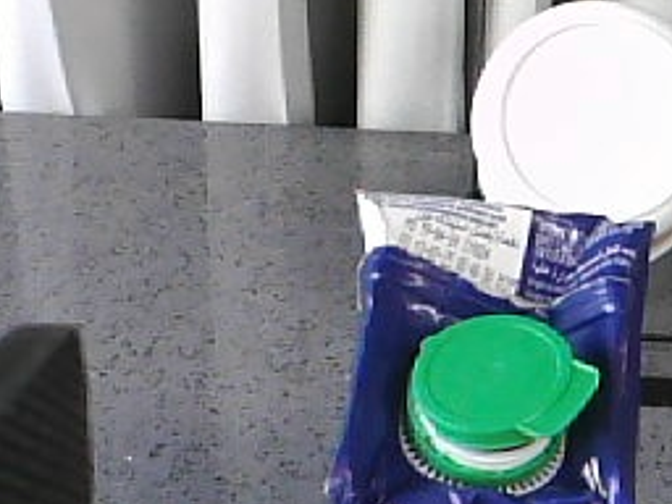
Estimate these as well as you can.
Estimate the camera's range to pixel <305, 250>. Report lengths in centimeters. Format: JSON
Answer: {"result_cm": 60.2}
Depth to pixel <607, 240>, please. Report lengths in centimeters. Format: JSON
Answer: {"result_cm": 26.7}
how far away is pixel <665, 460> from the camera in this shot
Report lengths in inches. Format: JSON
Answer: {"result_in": 19.3}
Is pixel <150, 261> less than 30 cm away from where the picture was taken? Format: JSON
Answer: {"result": false}
